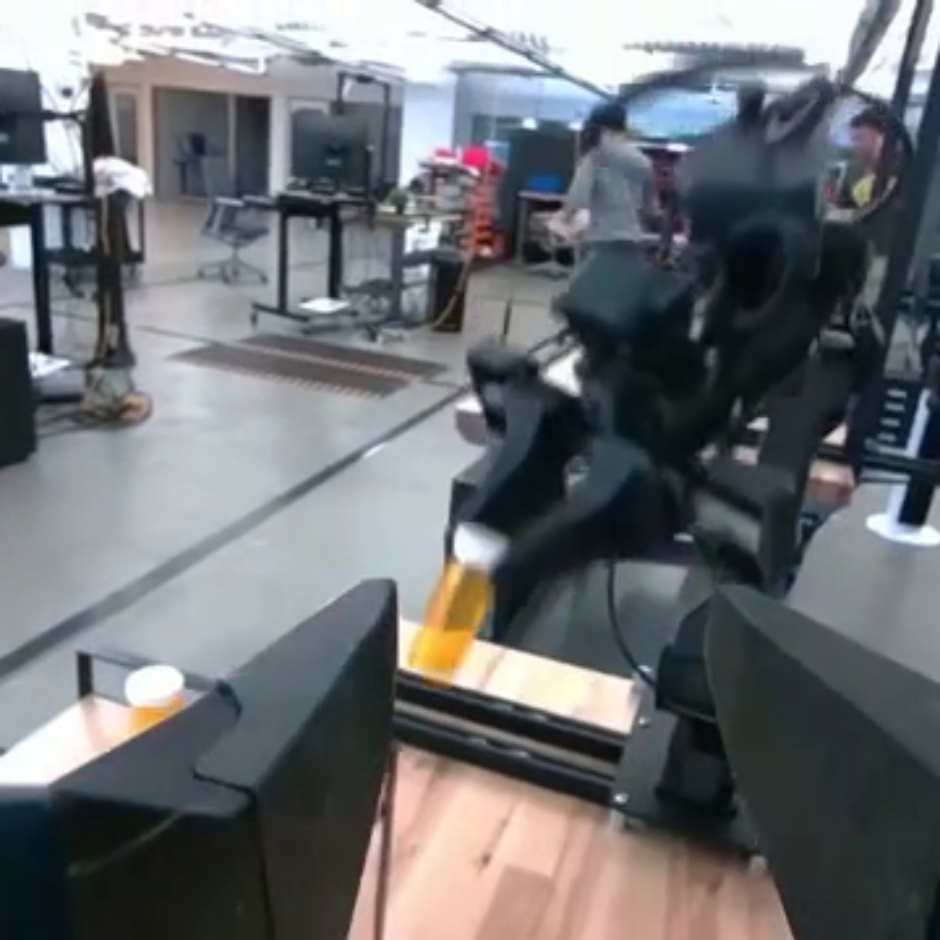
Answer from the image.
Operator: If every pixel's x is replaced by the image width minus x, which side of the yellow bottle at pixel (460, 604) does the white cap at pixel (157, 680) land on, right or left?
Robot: right
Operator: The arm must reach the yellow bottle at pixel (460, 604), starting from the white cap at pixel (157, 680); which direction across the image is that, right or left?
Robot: right
